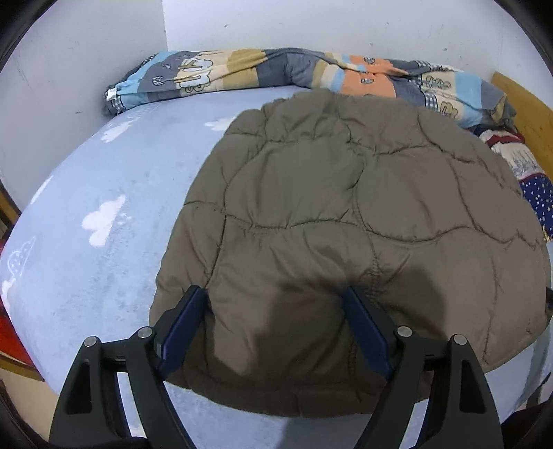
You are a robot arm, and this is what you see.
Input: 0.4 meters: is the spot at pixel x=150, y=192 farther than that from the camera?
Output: No
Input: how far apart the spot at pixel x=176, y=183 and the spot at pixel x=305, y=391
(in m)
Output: Close to 0.298 meters.
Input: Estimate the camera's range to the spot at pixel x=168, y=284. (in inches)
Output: 4.3 inches from the camera.
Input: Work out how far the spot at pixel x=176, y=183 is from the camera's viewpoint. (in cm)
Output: 28.5 centimeters.
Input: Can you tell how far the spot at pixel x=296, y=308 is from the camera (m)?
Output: Estimated at 0.099 meters.
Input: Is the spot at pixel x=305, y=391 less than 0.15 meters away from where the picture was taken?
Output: Yes
